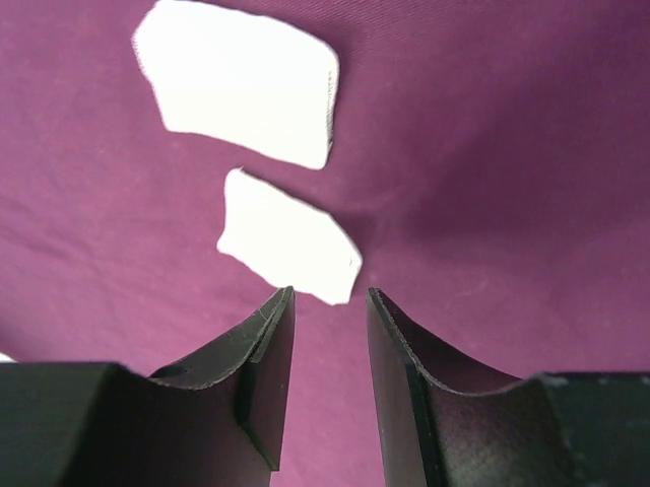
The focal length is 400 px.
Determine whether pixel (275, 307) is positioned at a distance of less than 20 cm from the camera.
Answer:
Yes
